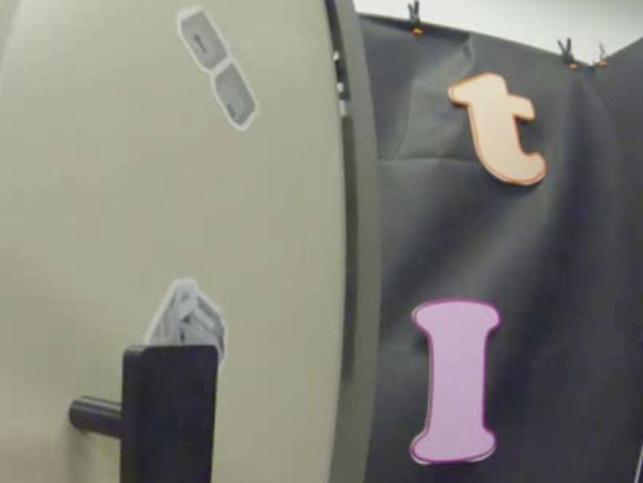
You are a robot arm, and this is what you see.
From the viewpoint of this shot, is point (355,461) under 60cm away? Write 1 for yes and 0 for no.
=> 1
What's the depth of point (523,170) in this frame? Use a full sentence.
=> The distance between the camera and point (523,170) comes out to 96.8cm.
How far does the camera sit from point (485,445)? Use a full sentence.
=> The camera depth at point (485,445) is 82.4cm.
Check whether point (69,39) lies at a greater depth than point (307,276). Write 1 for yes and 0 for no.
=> 0
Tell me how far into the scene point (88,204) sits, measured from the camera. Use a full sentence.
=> Point (88,204) is at a depth of 15.6cm.
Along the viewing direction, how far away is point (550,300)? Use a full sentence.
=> The camera depth at point (550,300) is 90.7cm.
